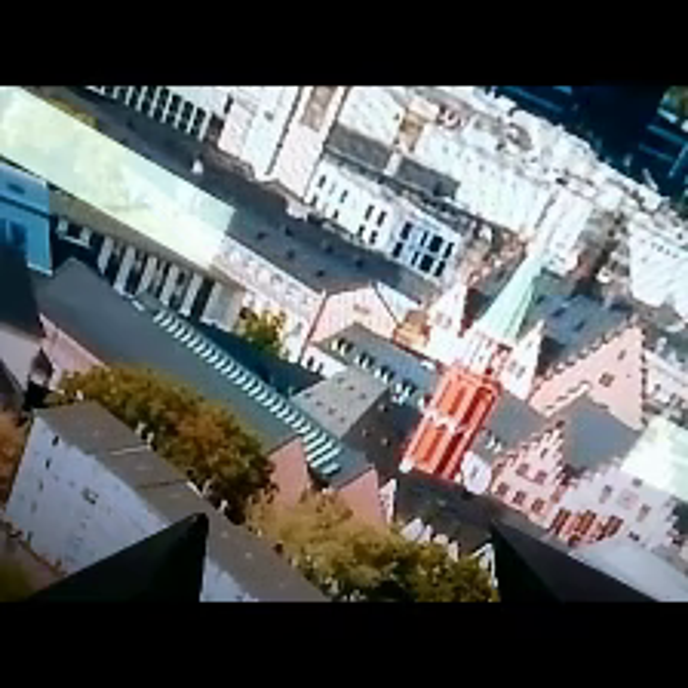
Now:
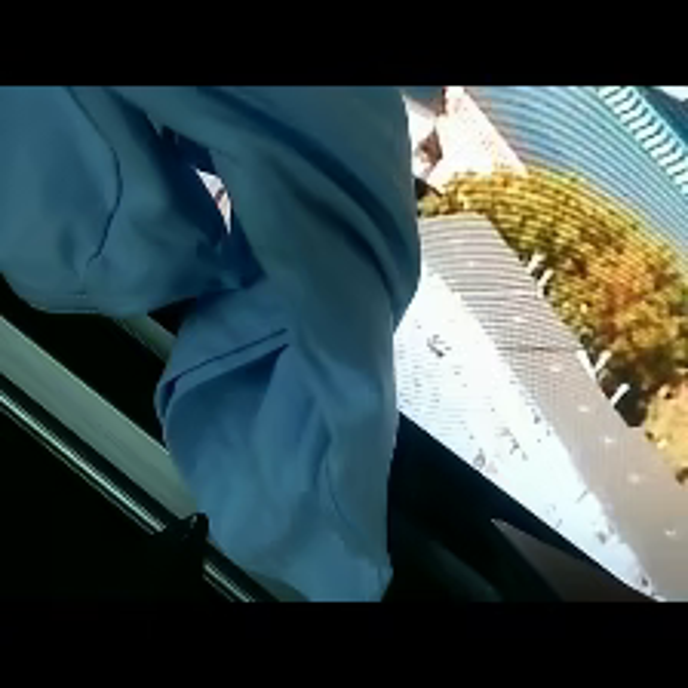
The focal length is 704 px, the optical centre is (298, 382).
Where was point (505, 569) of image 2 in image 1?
on the gripper
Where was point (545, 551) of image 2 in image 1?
on the gripper
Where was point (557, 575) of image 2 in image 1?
on the gripper
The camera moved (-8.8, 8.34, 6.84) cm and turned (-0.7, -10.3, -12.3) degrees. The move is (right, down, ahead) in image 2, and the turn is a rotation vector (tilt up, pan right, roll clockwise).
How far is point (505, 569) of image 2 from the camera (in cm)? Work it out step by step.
Same point in image 1: it moves with the camera, so can't triangulate
Depth by eye ~ 17.9 cm
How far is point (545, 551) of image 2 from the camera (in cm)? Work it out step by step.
Same point in image 1: it moves with the camera, so can't triangulate
Depth by eye ~ 16.5 cm
